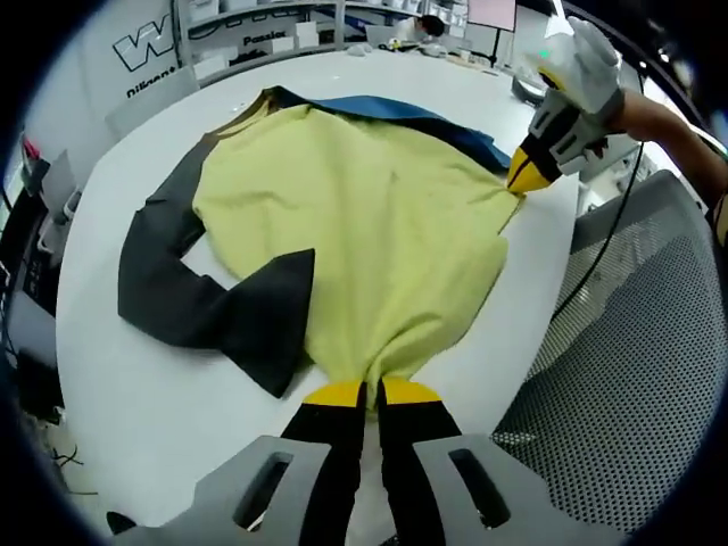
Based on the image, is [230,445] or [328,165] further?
[328,165]

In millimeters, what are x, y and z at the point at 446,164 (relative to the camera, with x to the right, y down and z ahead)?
(57, -80, 160)

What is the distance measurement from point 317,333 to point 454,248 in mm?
88

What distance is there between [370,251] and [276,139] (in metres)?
0.14

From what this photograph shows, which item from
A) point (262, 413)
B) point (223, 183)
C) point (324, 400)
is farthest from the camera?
point (223, 183)

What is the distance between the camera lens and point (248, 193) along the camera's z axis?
0.484ft

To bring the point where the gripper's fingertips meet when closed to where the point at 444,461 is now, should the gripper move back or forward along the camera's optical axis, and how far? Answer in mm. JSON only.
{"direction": "back", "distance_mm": 77}

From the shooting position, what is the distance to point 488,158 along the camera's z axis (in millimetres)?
171

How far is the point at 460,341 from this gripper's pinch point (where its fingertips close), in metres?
0.06

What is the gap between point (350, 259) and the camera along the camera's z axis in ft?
0.41

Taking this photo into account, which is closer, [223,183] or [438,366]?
[438,366]

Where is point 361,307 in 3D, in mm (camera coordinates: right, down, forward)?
(-4, 17, 116)

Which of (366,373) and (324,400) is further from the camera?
(366,373)

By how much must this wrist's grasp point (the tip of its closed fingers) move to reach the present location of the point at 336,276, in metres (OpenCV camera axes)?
(-0.015, -0.048, 0.002)

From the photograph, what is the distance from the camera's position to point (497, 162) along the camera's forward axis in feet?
0.55

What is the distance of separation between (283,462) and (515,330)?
0.473ft

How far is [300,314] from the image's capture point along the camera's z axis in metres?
0.11

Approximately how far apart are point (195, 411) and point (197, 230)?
0.13m

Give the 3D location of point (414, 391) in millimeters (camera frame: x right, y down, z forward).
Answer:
(19, 49, 89)

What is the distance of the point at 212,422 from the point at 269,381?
0.05 meters

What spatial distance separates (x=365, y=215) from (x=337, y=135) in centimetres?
7.9

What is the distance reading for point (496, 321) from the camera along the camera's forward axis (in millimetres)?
135

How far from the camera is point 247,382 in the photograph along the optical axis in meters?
0.12

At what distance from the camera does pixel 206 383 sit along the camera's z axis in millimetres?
112

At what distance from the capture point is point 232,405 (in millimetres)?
106

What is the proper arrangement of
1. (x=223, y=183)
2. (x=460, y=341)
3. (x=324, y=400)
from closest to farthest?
(x=324, y=400), (x=460, y=341), (x=223, y=183)

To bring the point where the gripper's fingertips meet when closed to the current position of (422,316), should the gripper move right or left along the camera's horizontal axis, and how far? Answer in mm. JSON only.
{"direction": "right", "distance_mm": 28}
